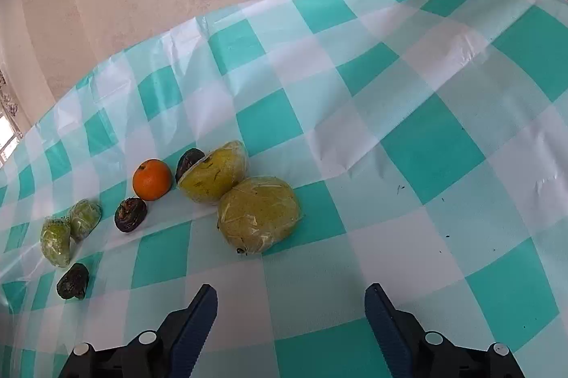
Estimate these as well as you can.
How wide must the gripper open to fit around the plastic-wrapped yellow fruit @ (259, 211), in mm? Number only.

56

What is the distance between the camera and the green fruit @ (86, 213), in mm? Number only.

229

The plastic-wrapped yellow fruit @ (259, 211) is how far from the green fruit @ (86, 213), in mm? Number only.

243

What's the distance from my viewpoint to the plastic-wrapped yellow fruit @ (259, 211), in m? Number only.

0.155

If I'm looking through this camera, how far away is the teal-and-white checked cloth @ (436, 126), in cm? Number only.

12.9

